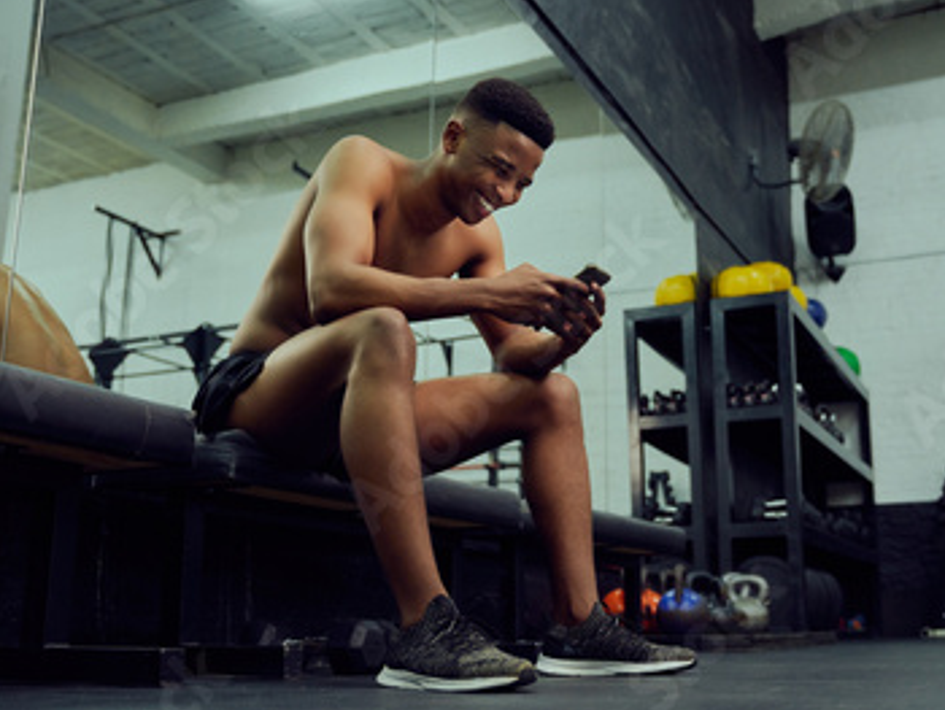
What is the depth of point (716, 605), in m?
3.468
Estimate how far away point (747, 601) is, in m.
3.699
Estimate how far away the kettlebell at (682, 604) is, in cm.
338.5
